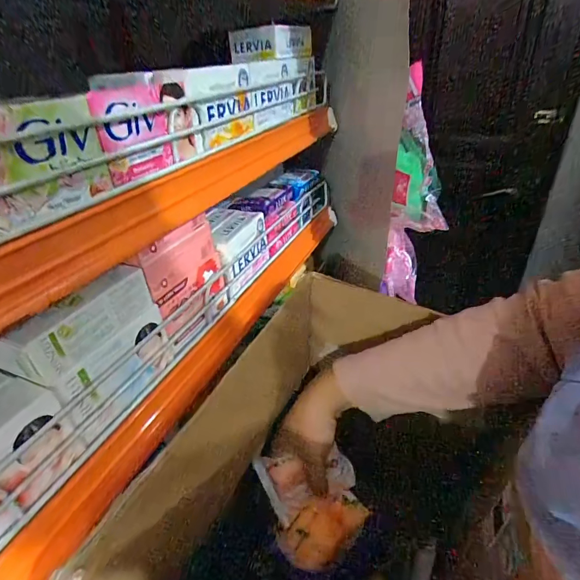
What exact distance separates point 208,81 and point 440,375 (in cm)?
32.5

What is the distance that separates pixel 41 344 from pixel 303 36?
44.2 centimetres

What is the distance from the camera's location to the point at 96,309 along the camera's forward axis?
24.3 centimetres

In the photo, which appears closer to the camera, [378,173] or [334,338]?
[334,338]

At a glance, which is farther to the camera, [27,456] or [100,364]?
[100,364]

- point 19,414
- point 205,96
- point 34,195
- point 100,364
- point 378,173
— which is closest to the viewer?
point 34,195

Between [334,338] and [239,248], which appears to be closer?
[239,248]

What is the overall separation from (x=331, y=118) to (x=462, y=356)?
390mm

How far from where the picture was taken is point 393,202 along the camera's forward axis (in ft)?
1.459

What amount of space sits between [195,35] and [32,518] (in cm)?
45.3

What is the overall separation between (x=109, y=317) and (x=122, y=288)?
22 millimetres

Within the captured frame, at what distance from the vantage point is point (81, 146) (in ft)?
0.677

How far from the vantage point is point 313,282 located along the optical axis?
421mm

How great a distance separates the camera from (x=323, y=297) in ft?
1.385

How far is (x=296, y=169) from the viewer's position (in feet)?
1.789

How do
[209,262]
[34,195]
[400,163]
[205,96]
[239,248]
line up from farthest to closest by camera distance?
[400,163] > [239,248] > [209,262] > [205,96] > [34,195]

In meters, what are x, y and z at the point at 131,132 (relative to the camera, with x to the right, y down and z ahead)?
(-0.102, -0.102, 0.238)

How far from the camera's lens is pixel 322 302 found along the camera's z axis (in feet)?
1.392

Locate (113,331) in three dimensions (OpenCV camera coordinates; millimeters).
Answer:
(-123, 29, 258)

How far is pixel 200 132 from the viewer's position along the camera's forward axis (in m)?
0.298

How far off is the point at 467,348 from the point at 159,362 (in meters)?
0.266

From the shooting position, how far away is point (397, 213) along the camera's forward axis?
457 millimetres

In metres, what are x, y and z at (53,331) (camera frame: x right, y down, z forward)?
(-0.139, 0.025, 0.217)
